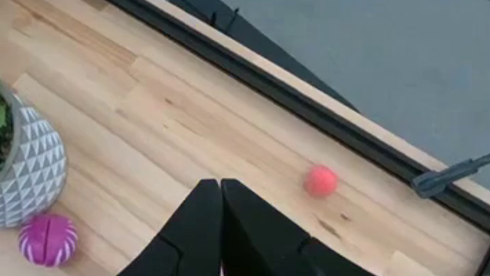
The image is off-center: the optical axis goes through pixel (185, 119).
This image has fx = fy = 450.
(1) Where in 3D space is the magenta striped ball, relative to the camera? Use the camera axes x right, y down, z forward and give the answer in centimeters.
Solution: (-12.6, 10.6, 43.1)
